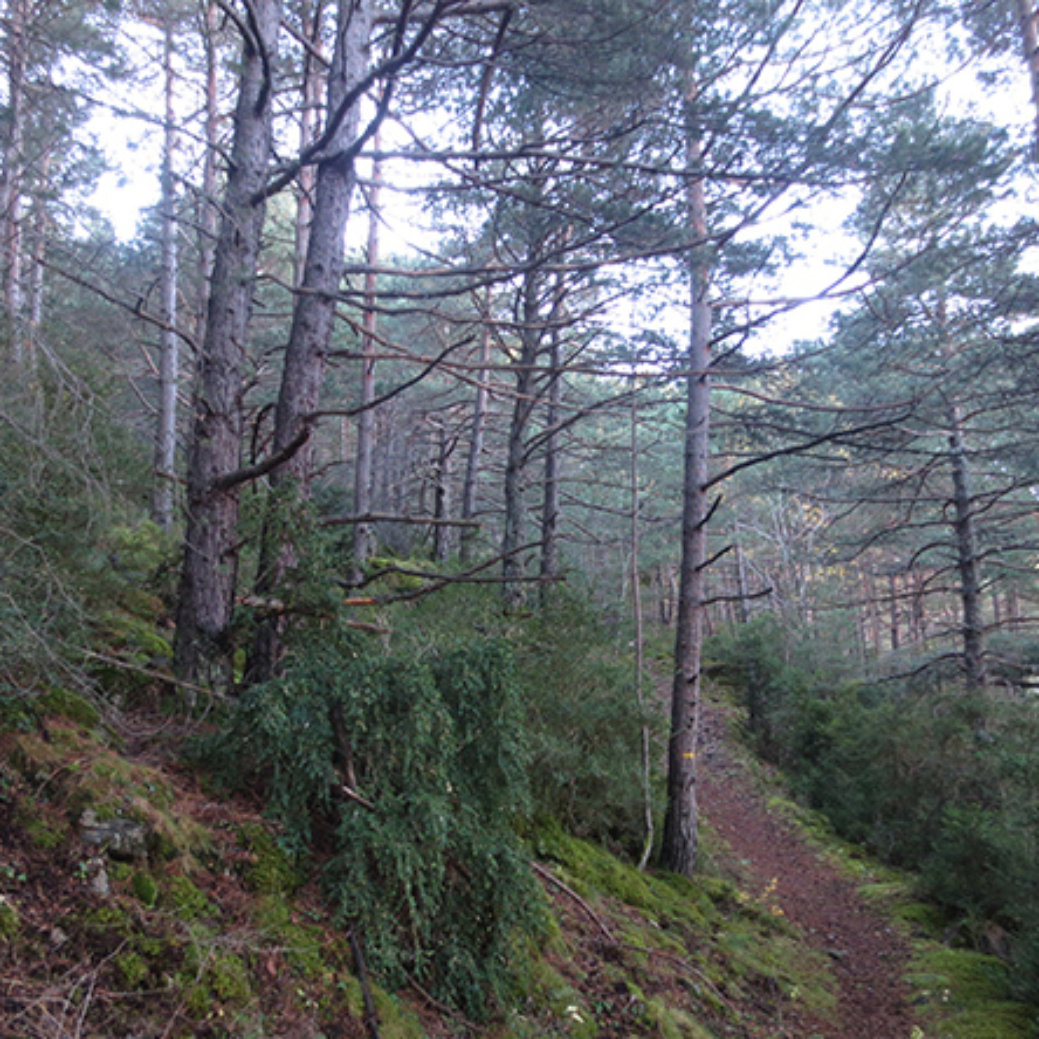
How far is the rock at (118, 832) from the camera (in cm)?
321.5
